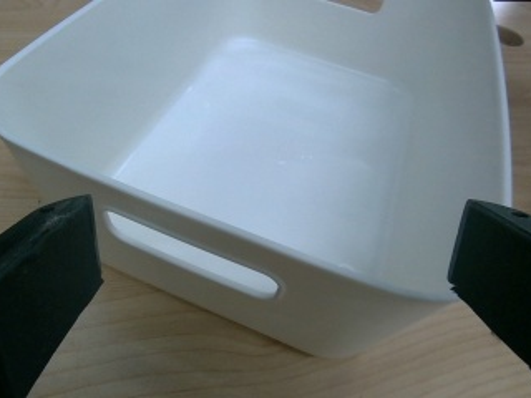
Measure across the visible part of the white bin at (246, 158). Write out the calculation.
True span ≈ 17.2 cm
Edge pixels: (34, 178), (511, 178)
Span in the image = 511 − 34 = 477 px
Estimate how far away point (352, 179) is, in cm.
25.2
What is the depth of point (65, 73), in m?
0.18
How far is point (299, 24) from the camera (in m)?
0.32
